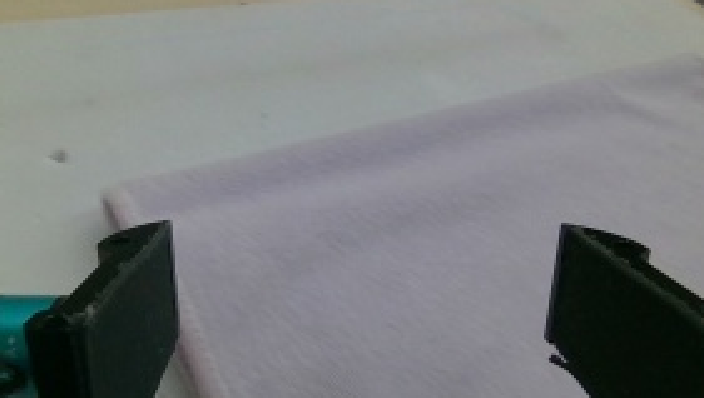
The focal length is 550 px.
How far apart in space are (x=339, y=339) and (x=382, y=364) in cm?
1.5

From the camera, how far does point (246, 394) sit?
14.7 centimetres

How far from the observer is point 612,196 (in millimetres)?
261

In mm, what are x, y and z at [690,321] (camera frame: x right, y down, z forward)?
(43, 16, 72)

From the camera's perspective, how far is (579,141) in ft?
0.946

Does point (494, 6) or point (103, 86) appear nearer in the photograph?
point (103, 86)

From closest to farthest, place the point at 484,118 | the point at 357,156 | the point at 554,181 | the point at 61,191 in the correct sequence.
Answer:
the point at 61,191 → the point at 357,156 → the point at 554,181 → the point at 484,118

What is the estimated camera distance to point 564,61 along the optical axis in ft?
1.155

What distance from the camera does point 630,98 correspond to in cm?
33.8

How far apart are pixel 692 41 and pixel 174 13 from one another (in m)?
0.384

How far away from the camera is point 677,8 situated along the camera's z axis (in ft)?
1.590

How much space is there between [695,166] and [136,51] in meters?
0.289

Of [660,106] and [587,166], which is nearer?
[587,166]

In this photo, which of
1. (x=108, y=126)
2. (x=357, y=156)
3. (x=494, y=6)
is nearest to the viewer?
(x=108, y=126)

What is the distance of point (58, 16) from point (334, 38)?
137 mm

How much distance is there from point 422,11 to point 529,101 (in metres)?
0.094

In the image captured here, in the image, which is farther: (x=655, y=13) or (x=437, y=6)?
(x=655, y=13)

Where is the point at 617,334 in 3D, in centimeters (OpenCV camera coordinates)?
(4.1, 2.1, 8.6)

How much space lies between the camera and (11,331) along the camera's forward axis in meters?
0.068

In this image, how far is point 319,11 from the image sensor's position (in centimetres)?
31.5

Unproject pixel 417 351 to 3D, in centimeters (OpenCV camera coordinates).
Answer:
(2.0, 4.9, 17.2)

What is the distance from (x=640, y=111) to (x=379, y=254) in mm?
216

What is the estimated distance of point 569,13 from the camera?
1.348ft
